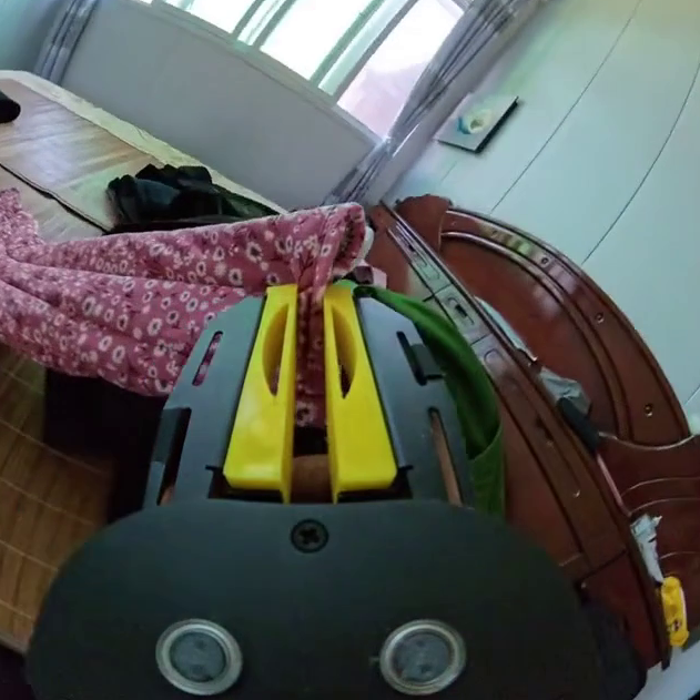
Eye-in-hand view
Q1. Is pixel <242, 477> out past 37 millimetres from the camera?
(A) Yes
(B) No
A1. (A)

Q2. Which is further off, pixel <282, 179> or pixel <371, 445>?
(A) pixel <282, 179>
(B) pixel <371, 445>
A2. (A)

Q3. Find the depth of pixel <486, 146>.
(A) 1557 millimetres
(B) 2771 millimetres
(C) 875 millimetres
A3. (A)

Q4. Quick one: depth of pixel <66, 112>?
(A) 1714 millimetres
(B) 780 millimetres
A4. (B)

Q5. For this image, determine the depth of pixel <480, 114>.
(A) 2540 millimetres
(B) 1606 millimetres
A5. (B)

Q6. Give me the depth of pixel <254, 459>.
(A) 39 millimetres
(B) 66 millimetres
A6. (B)

